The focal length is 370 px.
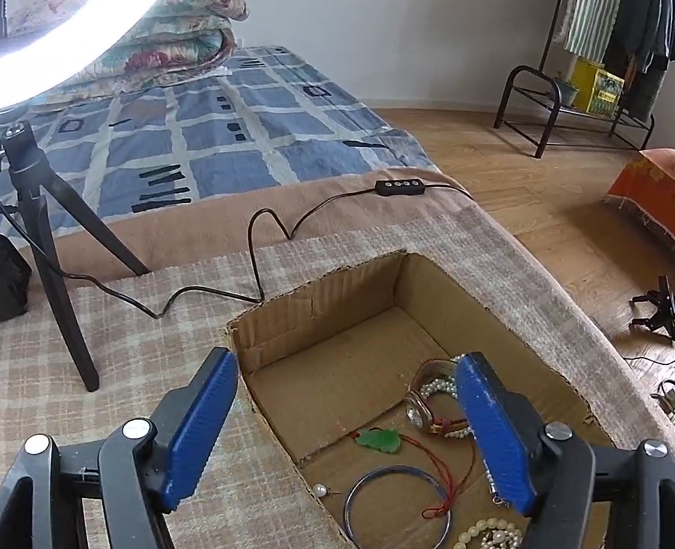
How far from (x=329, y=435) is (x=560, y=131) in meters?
2.29

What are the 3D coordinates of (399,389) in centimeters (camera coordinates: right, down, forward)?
(4.6, 8.7, 26.8)

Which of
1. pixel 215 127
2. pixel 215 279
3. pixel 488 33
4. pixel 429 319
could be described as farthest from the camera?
pixel 488 33

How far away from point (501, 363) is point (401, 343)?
0.277 ft

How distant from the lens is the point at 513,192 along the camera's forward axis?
120.5 cm

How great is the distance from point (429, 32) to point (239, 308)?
5.449 ft

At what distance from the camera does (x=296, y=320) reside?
268mm

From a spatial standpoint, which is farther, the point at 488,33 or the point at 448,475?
the point at 488,33

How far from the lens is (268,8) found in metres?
1.12

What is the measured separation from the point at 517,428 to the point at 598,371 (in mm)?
300

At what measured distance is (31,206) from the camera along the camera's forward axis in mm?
187

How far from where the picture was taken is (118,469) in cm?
5.8

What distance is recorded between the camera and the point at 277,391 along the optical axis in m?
0.26

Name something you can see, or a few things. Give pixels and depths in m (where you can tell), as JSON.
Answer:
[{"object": "tripod", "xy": [41, 235], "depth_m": 0.195}, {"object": "blue bangle", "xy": [397, 515]}, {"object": "red cord", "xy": [441, 470]}, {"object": "small single pearl", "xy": [320, 489]}, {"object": "cardboard box", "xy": [281, 318], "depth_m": 0.258}, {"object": "red-strapped watch", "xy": [423, 411], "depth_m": 0.240}]

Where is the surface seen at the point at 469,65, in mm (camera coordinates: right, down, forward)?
(682, -1075, 1604)

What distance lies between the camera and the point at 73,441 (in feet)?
0.66

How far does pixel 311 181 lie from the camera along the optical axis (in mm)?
465

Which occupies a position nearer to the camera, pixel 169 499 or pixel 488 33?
pixel 169 499
